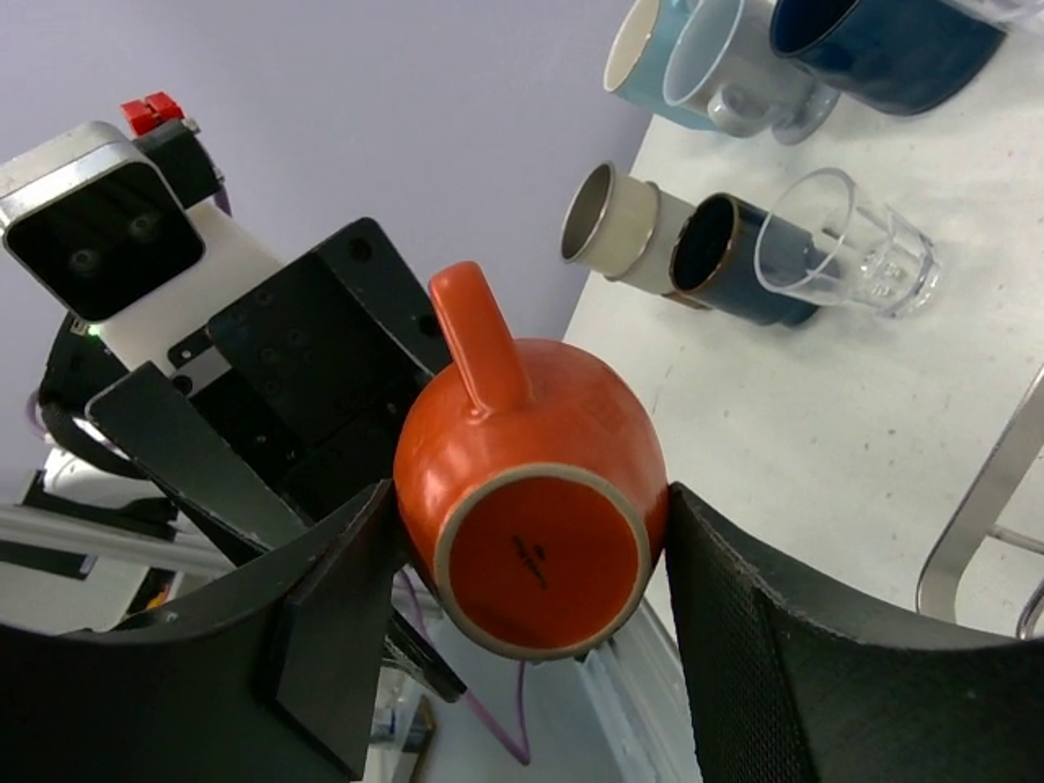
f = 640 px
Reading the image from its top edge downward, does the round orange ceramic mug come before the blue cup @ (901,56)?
no

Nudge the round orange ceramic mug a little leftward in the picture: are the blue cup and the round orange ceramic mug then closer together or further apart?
further apart

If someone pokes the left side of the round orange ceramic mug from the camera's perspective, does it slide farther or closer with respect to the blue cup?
closer

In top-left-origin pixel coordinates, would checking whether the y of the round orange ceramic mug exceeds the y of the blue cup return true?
yes

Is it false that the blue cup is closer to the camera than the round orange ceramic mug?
yes

